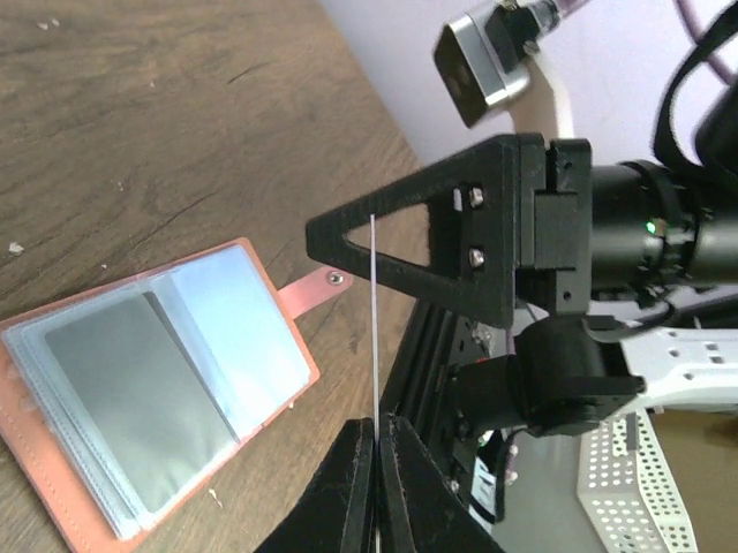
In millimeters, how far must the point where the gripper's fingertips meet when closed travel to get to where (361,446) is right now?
19

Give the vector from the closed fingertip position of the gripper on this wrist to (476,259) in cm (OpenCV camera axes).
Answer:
(3.6, -4.2, 6.4)

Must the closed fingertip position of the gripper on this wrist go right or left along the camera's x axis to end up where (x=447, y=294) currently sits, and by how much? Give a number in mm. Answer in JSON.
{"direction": "right", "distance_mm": 26}

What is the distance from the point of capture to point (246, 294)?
268mm

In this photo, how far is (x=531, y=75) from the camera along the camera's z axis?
0.604 ft

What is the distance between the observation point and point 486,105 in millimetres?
192

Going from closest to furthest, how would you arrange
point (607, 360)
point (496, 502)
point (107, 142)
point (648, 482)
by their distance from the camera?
point (107, 142) → point (607, 360) → point (496, 502) → point (648, 482)

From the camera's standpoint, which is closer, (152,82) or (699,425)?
(152,82)

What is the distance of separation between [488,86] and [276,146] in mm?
209

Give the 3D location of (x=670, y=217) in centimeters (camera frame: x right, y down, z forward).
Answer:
(11.8, -2.5, 17.7)

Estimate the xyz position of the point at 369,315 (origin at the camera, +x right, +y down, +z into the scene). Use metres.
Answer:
(-0.004, 0.029, 0.377)

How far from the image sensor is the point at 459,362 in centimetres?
44.4

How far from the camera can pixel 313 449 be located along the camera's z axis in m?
0.281

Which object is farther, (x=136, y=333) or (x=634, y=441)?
(x=634, y=441)

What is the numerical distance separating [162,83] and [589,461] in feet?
2.215

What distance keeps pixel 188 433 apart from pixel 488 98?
0.660ft

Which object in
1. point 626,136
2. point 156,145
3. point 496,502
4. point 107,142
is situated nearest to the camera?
point 107,142

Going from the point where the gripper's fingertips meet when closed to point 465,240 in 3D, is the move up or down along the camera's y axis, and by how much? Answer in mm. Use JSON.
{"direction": "up", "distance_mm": 49}

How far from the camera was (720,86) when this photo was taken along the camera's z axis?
462 mm

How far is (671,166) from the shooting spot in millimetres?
187

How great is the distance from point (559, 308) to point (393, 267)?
60mm

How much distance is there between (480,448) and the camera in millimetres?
433

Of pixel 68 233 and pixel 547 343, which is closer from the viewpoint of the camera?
pixel 68 233

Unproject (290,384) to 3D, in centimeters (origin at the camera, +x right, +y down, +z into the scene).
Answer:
(-5.0, 6.2, 27.2)

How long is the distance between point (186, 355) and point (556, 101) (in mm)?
203

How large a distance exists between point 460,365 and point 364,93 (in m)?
0.321

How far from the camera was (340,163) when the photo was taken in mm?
423
